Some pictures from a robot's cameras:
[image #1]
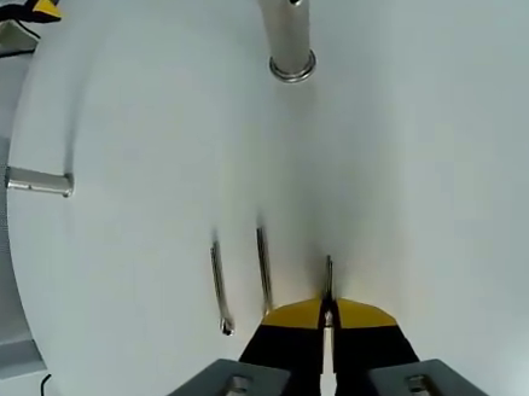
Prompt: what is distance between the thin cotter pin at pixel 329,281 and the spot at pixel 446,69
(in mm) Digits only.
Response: 145

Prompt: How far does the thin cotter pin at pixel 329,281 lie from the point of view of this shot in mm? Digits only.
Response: 123

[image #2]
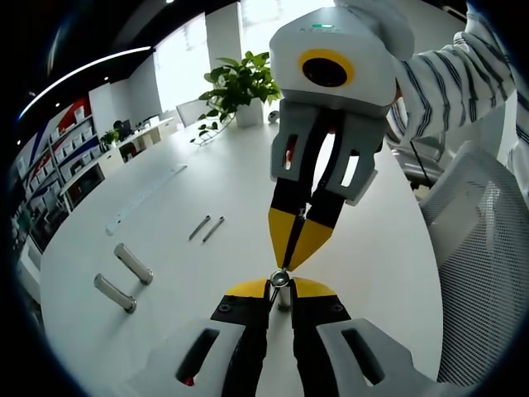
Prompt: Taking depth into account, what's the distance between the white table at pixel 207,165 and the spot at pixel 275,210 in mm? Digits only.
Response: 374

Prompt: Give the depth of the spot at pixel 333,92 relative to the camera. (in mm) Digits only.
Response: 82

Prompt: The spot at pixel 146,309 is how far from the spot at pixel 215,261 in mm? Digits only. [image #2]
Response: 122

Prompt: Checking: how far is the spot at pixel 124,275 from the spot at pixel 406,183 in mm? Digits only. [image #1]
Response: 180

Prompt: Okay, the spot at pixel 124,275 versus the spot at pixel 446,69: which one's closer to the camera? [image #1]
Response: spot at pixel 446,69

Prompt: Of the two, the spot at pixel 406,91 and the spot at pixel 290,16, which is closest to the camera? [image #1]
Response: spot at pixel 290,16

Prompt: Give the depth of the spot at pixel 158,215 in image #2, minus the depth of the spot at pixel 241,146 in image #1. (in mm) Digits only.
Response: 152

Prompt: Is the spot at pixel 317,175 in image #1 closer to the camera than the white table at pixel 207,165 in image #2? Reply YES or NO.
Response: YES

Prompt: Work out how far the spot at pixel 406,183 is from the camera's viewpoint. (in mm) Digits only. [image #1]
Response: 117

